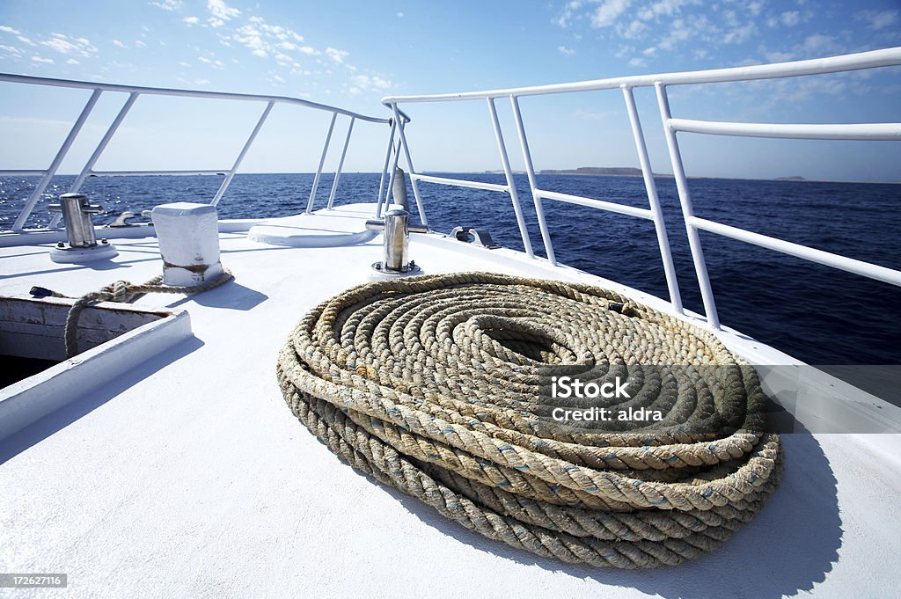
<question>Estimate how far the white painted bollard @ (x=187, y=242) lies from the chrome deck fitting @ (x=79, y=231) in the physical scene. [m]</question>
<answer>0.85 metres</answer>
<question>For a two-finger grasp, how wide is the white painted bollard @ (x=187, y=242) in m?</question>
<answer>0.22 metres</answer>
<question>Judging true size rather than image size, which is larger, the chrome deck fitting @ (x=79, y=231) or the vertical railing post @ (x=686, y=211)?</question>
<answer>the vertical railing post</answer>
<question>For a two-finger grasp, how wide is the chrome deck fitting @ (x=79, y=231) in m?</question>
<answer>0.22 metres</answer>
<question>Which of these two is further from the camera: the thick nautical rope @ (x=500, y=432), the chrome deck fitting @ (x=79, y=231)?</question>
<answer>the chrome deck fitting</answer>
